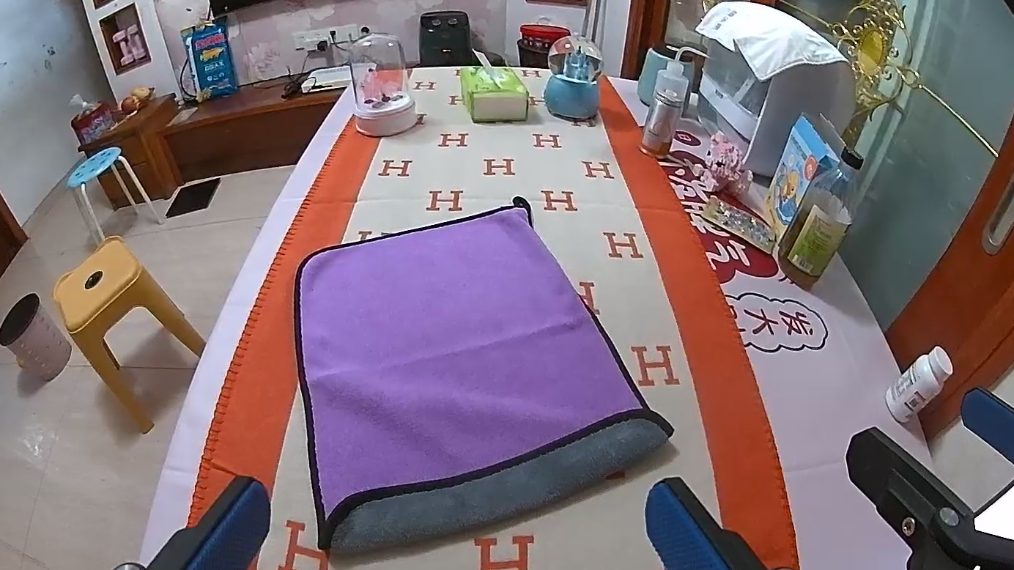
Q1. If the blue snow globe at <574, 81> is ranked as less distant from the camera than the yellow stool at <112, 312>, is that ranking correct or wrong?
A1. correct

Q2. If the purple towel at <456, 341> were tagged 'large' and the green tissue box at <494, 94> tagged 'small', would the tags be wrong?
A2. no

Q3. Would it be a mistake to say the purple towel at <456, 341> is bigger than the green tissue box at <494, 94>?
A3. no

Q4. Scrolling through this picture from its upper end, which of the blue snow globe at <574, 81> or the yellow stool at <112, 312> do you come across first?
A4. the blue snow globe

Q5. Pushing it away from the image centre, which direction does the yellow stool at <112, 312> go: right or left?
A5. left

